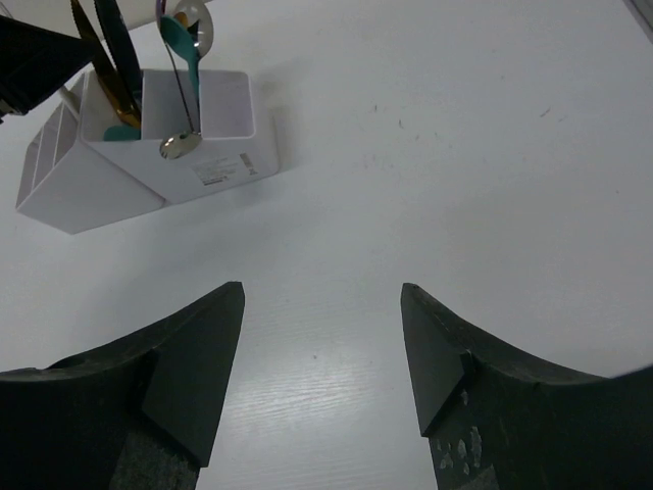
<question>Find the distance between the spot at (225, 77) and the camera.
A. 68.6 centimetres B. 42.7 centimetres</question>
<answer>B. 42.7 centimetres</answer>
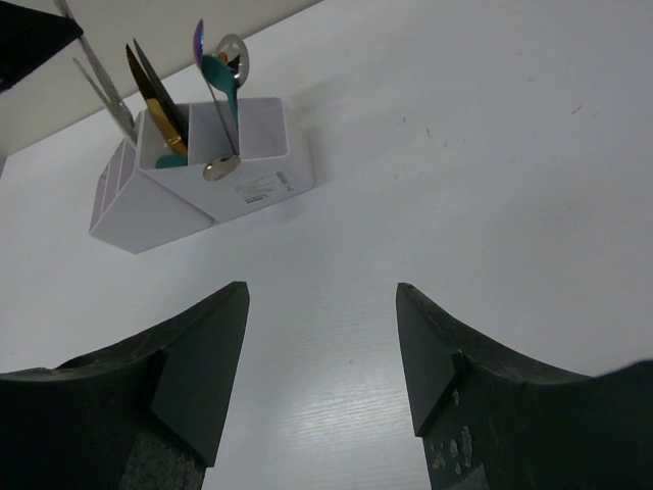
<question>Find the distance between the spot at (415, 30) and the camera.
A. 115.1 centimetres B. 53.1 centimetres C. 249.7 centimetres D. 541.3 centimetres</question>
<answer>B. 53.1 centimetres</answer>
